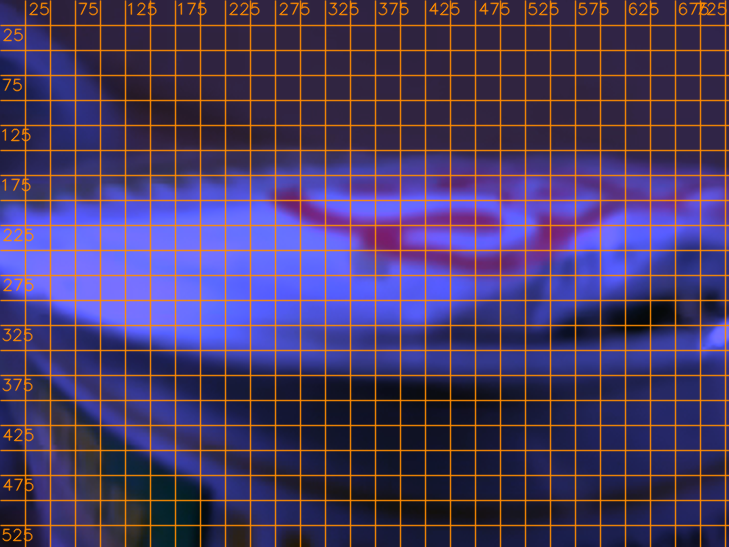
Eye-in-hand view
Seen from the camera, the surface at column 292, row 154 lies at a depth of six hundred ninety-two millimetres.
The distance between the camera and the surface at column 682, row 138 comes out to five hundred eighty-three millimetres.
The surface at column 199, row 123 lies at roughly six hundred seventy-nine millimetres from the camera.
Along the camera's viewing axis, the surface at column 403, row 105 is six hundred fourteen millimetres out.
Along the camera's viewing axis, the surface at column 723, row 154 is five hundred ninety millimetres out.
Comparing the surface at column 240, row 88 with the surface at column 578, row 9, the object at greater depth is the surface at column 240, row 88.
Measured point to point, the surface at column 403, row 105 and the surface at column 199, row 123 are two hundred eight millimetres apart.
